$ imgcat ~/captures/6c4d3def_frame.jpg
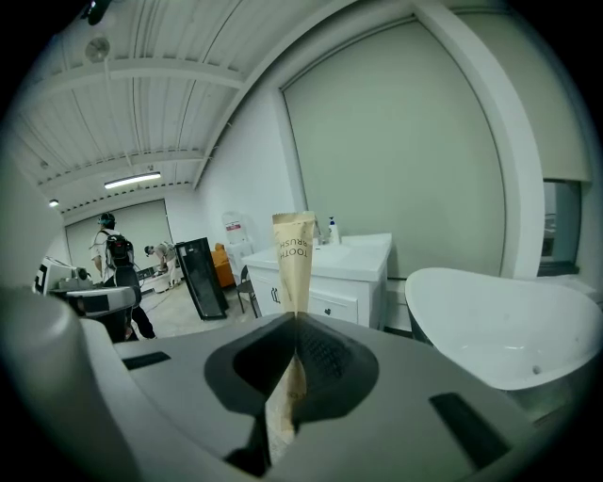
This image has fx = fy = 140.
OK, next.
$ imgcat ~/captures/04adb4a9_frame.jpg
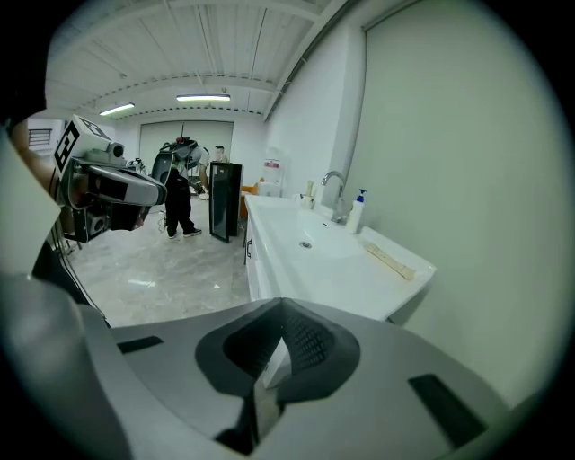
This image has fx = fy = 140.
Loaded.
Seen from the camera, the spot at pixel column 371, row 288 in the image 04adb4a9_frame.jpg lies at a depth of 0.27 m.
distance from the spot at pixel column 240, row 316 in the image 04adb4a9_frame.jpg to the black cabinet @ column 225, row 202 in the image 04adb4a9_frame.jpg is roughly 1.71 m
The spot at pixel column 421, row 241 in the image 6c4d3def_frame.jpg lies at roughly 0.81 m from the camera.
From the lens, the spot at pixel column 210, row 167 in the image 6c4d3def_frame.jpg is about 2.51 m away.
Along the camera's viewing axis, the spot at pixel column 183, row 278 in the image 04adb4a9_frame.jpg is 1.07 m out.
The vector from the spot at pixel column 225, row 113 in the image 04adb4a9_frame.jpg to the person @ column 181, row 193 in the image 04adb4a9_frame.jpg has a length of 3.40 m.
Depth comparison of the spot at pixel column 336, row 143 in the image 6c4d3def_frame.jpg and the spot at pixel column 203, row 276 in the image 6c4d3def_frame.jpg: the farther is the spot at pixel column 203, row 276 in the image 6c4d3def_frame.jpg.
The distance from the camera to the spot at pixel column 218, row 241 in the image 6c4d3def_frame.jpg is 3.07 m.
